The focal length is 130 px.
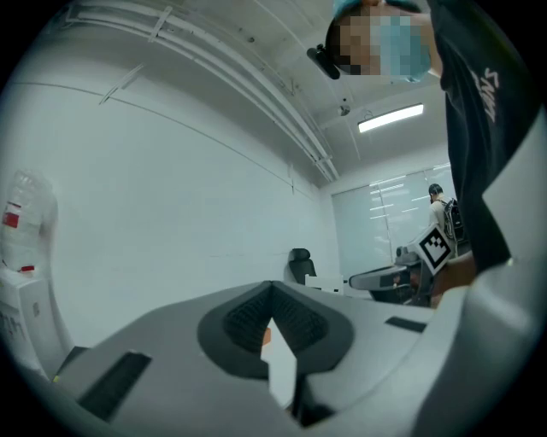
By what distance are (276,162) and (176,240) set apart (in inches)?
66.15

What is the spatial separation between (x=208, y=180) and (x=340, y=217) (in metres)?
2.75

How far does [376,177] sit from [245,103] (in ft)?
9.74

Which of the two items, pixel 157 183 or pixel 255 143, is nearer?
pixel 157 183

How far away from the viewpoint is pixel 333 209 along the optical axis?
288.2 centimetres

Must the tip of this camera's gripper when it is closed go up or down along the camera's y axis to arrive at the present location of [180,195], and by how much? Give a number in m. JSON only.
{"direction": "up", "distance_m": 0.221}

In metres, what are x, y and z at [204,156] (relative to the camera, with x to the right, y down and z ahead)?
(-0.585, -0.544, 0.993)

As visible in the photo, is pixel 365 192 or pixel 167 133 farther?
pixel 365 192

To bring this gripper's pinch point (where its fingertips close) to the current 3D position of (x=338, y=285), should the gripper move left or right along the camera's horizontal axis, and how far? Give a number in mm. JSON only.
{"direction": "right", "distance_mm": 551}

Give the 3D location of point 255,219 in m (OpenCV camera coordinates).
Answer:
(-0.162, 0.013, 1.323)

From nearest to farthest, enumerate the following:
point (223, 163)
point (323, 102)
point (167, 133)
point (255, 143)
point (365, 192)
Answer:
point (167, 133), point (223, 163), point (255, 143), point (323, 102), point (365, 192)

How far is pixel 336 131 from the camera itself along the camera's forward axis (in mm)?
2461

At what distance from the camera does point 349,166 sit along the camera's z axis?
2783 millimetres

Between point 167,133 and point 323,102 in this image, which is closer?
point 167,133

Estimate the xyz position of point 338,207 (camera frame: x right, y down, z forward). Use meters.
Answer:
(1.551, -0.252, 2.819)

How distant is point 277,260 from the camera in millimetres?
1436

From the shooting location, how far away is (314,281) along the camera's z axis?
3.571 feet

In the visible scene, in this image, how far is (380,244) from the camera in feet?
6.90

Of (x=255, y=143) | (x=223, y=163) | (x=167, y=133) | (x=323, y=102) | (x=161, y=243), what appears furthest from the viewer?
(x=323, y=102)

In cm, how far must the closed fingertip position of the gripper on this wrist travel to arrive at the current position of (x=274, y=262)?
136.1

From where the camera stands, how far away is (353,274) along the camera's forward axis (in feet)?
7.58

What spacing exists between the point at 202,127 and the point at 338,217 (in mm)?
2948

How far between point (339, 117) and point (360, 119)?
536 millimetres

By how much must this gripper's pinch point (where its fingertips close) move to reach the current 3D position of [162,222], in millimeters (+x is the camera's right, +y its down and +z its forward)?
(-703, -29, 572)

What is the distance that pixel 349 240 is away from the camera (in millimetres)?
2525

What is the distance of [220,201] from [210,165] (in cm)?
33.8

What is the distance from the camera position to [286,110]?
1.38 metres
